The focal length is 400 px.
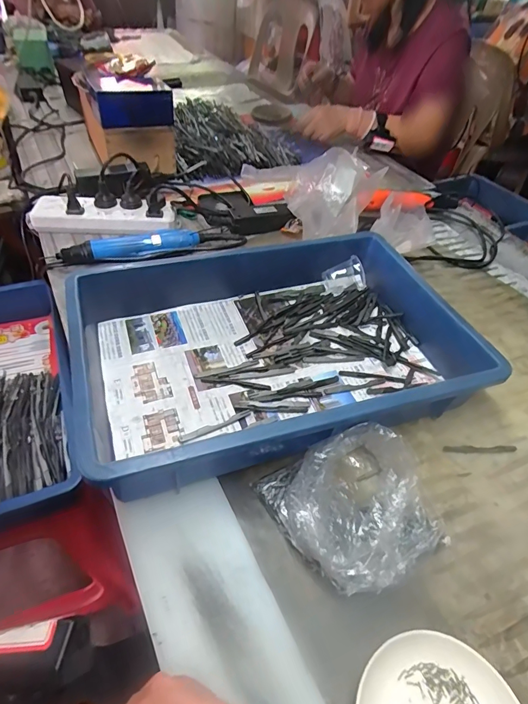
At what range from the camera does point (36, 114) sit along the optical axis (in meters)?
1.050

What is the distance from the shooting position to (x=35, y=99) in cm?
108.4

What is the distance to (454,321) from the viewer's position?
1.620 ft

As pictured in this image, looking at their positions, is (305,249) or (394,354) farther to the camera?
(305,249)

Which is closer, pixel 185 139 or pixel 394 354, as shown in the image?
pixel 394 354

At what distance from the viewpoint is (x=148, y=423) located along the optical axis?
1.357 ft

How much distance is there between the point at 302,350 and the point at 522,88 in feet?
6.244

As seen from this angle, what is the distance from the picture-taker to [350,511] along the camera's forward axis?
1.253ft

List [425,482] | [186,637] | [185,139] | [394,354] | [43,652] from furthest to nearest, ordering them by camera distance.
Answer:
[185,139], [394,354], [425,482], [186,637], [43,652]

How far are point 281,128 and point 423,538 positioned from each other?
3.403 feet

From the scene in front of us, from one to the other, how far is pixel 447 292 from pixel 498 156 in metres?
1.618

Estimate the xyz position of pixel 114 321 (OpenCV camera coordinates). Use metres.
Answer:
(-0.195, -0.039, 0.523)

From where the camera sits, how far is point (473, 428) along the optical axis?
18.11 inches

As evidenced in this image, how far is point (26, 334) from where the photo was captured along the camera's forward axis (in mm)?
724

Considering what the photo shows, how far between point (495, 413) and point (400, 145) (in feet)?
2.437

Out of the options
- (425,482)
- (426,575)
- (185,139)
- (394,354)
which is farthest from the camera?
(185,139)

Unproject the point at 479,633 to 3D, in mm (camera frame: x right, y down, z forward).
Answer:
(174, 227, 323)

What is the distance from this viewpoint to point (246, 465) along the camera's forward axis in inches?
15.44

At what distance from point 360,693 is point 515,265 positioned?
26.56 inches

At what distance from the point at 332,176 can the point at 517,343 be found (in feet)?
1.195

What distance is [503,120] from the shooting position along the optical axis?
1.744 metres

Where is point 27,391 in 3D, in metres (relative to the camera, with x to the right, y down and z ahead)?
(-0.343, 0.058, 0.581)

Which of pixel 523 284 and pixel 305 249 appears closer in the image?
pixel 305 249
